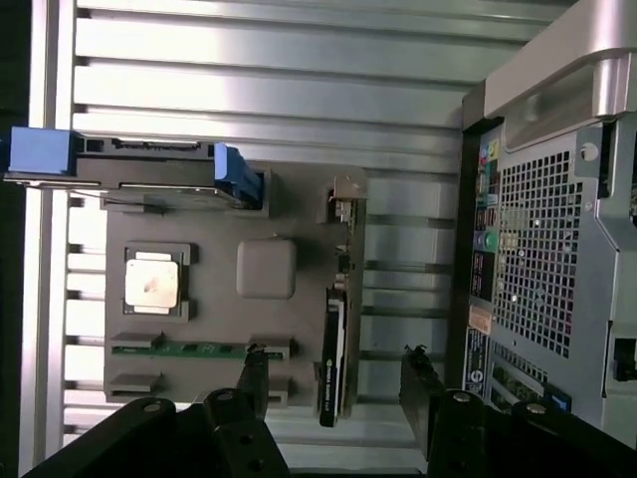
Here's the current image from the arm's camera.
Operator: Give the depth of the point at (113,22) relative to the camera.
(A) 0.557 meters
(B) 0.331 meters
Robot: B
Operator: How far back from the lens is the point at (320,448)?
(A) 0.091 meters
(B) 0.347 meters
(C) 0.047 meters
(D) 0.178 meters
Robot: B
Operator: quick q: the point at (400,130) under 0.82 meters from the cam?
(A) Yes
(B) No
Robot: A
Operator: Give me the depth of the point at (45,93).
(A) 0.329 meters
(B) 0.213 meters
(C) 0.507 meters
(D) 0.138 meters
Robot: A
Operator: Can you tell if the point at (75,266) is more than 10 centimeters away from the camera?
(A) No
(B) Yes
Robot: B
